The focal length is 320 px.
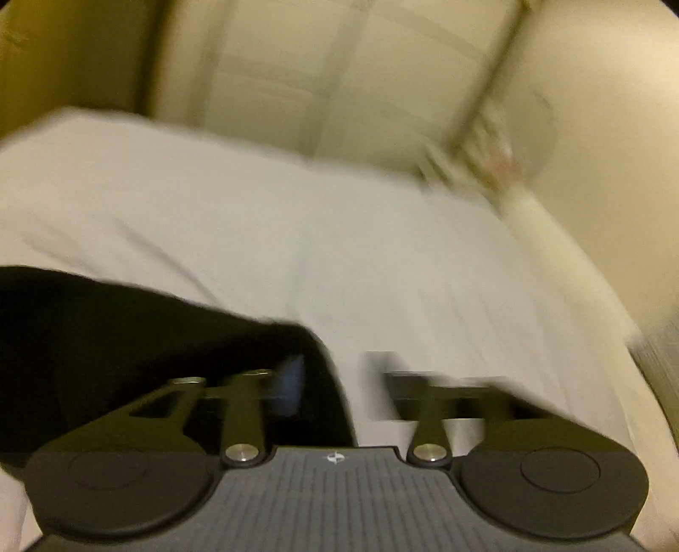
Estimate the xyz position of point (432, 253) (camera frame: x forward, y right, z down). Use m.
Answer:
(0.771, 0.225, -0.090)

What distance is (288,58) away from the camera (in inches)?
58.88

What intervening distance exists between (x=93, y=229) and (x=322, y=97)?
1.576 m

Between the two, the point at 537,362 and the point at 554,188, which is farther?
the point at 554,188

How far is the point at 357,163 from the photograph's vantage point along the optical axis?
1.896 metres

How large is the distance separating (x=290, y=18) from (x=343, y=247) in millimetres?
1595

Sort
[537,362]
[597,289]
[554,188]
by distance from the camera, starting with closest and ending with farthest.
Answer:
[537,362]
[597,289]
[554,188]

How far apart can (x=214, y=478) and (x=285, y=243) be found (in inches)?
27.19

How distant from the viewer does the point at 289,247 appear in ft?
2.335

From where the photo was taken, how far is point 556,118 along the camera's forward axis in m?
1.219

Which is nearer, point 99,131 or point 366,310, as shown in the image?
point 366,310

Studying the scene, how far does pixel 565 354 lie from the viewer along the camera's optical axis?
60.9cm

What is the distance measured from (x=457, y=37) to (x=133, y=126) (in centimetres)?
172.3

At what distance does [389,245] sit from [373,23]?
1502 millimetres

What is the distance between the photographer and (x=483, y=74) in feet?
4.715

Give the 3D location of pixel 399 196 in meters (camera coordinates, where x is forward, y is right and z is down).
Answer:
(1.017, 0.189, -0.306)

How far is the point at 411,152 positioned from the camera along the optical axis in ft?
5.936

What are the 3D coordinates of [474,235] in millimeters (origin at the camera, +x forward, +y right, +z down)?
(936, 417, -170)

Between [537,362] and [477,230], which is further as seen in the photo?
[477,230]

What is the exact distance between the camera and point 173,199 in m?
0.690

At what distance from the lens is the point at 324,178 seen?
1.056m

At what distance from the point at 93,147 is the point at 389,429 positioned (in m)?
1.155

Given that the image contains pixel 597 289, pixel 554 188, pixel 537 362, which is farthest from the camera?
pixel 554 188
